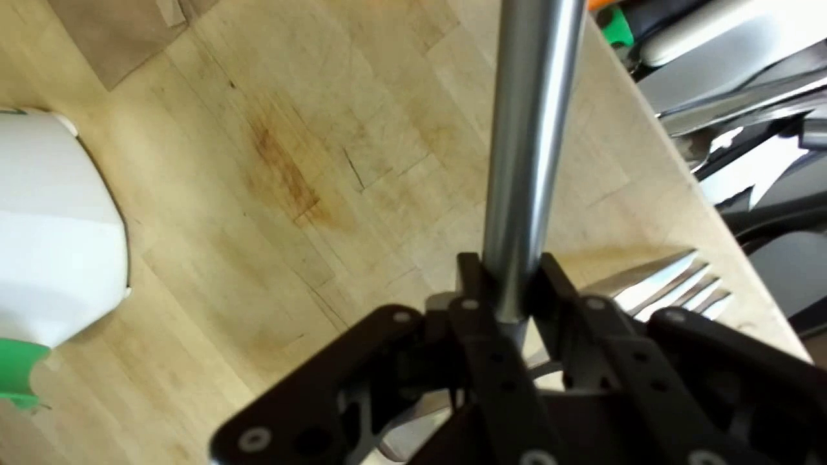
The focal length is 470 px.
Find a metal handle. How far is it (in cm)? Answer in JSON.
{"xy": [541, 23], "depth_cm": 10.4}
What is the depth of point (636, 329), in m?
0.120
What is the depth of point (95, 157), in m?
0.304
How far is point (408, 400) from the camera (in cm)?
12.2
